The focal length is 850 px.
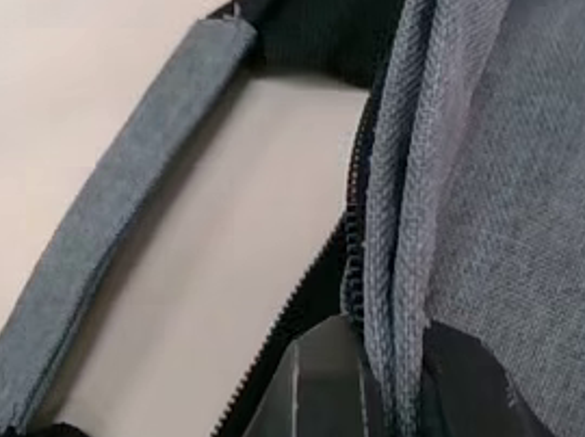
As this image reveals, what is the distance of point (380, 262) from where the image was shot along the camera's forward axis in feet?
0.277

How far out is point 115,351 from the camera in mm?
163

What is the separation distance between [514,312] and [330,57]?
7.8 cm

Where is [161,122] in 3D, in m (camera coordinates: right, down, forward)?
(-0.027, -0.020, 0.179)

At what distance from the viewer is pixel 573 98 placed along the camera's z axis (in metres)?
0.121

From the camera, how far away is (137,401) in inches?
6.24

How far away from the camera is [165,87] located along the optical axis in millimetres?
182

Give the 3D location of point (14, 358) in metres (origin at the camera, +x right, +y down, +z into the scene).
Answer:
(-0.050, 0.025, 0.153)

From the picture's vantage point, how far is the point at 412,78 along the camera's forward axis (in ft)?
0.305

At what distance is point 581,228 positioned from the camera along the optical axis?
110 mm

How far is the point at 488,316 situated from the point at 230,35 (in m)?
0.097

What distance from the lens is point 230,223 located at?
0.561ft

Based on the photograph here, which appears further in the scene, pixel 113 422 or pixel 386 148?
pixel 113 422

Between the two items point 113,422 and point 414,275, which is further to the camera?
point 113,422

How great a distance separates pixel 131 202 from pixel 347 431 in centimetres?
11.1

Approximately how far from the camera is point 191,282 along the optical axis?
0.547 feet

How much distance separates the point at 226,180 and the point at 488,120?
0.070 meters

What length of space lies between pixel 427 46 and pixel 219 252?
0.083 meters

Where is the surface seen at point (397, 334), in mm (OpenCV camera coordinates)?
(10, 11, 80)
